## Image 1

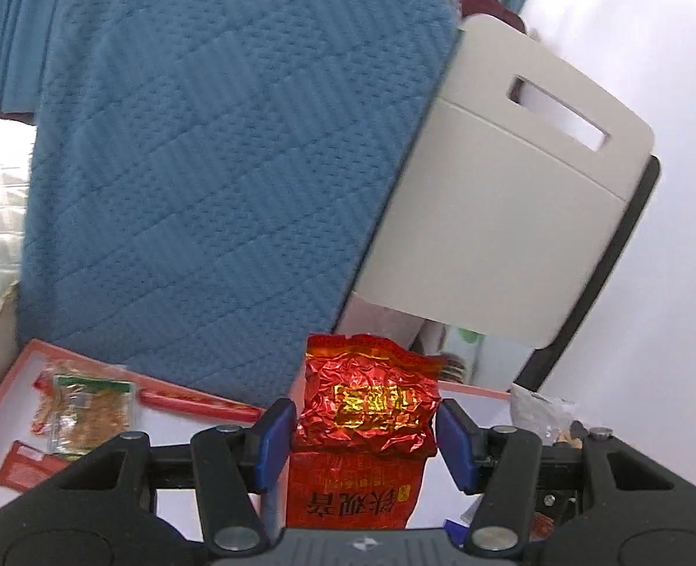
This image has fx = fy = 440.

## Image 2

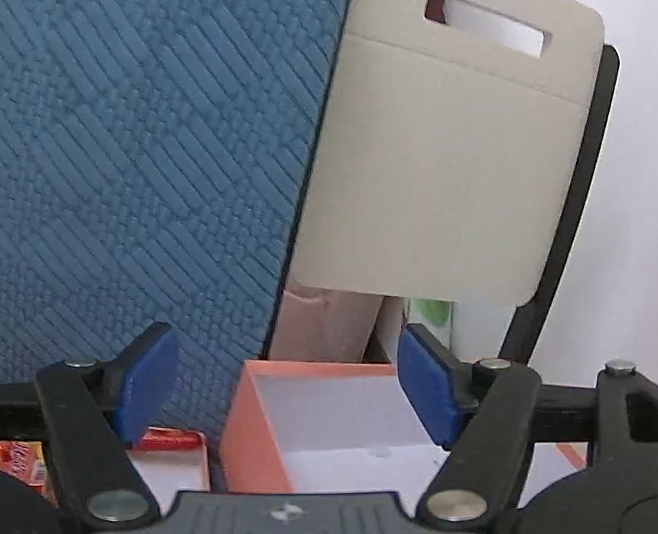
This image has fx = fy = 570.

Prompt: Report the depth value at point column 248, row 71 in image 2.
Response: 378 mm, roughly.

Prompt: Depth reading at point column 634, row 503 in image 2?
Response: 59 mm or so.

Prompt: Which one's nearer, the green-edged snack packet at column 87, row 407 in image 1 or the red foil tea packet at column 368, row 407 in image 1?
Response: I'd say the red foil tea packet.

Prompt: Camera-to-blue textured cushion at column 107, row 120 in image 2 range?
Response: I'd say 365 mm.

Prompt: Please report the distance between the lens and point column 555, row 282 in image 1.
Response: 487 mm.

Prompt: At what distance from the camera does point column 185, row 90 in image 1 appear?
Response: 315 mm.

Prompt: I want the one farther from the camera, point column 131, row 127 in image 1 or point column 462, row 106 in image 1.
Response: Point column 462, row 106 in image 1 is further away.

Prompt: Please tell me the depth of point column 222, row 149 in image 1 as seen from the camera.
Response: I'd estimate 343 mm.

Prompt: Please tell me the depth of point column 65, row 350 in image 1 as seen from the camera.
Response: I'd say 423 mm.

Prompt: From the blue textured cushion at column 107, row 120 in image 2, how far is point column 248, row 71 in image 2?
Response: Best guess: 105 mm.

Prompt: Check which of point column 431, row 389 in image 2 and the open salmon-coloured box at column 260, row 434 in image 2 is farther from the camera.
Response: My answer is the open salmon-coloured box at column 260, row 434 in image 2.

